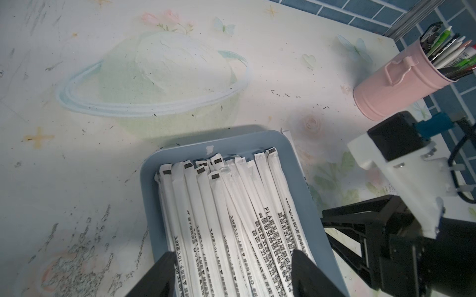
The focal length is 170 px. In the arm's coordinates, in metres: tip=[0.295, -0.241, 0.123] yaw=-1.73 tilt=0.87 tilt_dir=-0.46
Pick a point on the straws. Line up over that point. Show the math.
Straws: at (219, 205)
Where the gripper would land: (203, 239)
Offset right in the image ~ 0.017 m
Offset up in the image ~ 0.034 m
Image right, in the arm's axes = (cos(yaw), sin(yaw)) = (cos(-1.73), sin(-1.73)) = (-0.159, -0.987)
Image up, in the arm's axes = (-sin(yaw), cos(yaw)) = (0.987, -0.159)
Move = offset right * image right + offset up * image up = 0.017 * (-0.159, -0.987) + 0.034 * (0.987, -0.159) = (0.031, -0.022) m
Goal = tip + move = (0.295, -0.241) + (0.031, -0.022) = (0.326, -0.263) m
Length of the move = sqrt(0.031**2 + (-0.022)**2) = 0.038 m
Lined up already (within 0.02 m)? 0.038 >= 0.02, so no
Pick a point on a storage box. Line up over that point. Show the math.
Storage box: at (148, 200)
Where the gripper would land: (203, 239)
Offset right in the image ~ -0.061 m
Offset up in the image ~ 0.037 m
Image right, in the arm's axes = (cos(yaw), sin(yaw)) = (cos(-1.73), sin(-1.73)) = (-0.159, -0.987)
Image up, in the arm's axes = (-sin(yaw), cos(yaw)) = (0.987, -0.159)
Move = offset right * image right + offset up * image up = -0.061 * (-0.159, -0.987) + 0.037 * (0.987, -0.159) = (0.046, 0.054) m
Goal = tip + move = (0.295, -0.241) + (0.046, 0.054) = (0.341, -0.187) m
Length of the move = sqrt(0.046**2 + 0.054**2) = 0.071 m
Lined up already (within 0.02 m)? 0.071 >= 0.02, so no
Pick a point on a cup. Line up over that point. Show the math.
Cup: at (386, 87)
Where the gripper would land: (203, 239)
Offset right in the image ~ 0.321 m
Offset up in the image ~ 0.239 m
Image right, in the arm's axes = (cos(yaw), sin(yaw)) = (cos(-1.73), sin(-1.73)) = (-0.159, -0.987)
Image up, in the arm's axes = (-sin(yaw), cos(yaw)) = (0.987, -0.159)
Move = offset right * image right + offset up * image up = 0.321 * (-0.159, -0.987) + 0.239 * (0.987, -0.159) = (0.185, -0.355) m
Goal = tip + move = (0.295, -0.241) + (0.185, -0.355) = (0.480, -0.596) m
Length of the move = sqrt(0.185**2 + (-0.355)**2) = 0.400 m
Lined up already (within 0.02 m)? 0.400 >= 0.02, so no
